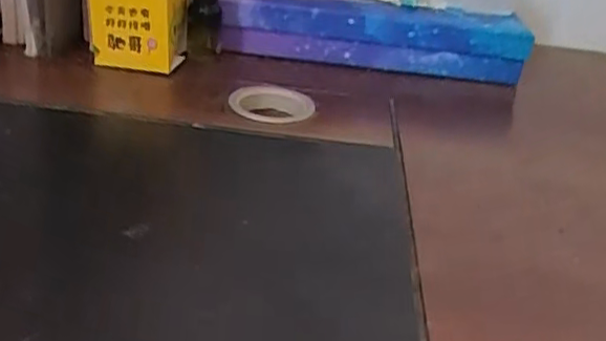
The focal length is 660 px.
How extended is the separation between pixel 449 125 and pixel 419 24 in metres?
0.098

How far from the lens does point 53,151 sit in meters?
0.423

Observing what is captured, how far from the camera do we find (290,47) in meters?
0.544

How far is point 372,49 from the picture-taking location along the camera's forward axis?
0.540 meters

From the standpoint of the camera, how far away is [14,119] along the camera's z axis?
1.420 feet

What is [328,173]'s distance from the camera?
0.382m

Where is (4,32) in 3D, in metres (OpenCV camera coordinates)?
(-0.217, -0.101, 0.486)

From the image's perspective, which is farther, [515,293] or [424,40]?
[424,40]

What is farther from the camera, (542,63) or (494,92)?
(542,63)

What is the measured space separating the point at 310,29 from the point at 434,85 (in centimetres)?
11.3

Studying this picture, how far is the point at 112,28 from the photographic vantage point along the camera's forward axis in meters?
0.484

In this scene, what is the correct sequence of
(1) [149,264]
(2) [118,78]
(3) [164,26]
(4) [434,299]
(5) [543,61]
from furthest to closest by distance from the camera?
(5) [543,61]
(2) [118,78]
(3) [164,26]
(1) [149,264]
(4) [434,299]

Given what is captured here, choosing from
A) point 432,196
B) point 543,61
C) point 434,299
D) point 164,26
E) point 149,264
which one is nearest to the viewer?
point 434,299

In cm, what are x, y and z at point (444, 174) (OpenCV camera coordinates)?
(8.3, 0.2, 38.6)

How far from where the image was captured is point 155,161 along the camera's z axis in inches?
15.30

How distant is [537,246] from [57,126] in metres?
0.296

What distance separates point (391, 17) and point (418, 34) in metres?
0.032

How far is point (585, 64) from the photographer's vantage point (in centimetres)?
68.4

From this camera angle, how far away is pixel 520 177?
40.8 centimetres

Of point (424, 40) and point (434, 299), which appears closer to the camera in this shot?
point (434, 299)

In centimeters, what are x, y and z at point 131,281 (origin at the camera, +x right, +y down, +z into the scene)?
(-11.0, 7.1, 42.6)

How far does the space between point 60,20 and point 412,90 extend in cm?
26.9

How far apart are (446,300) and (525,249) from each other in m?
0.071
